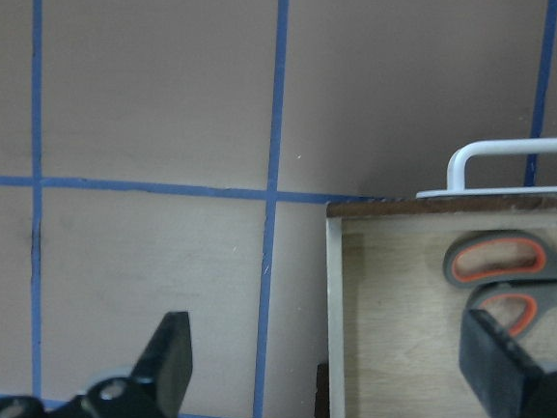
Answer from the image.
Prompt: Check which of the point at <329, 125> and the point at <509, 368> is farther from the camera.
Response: point at <329, 125>

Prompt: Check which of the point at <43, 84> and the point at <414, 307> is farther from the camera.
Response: point at <43, 84>

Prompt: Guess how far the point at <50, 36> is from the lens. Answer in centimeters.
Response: 44.5

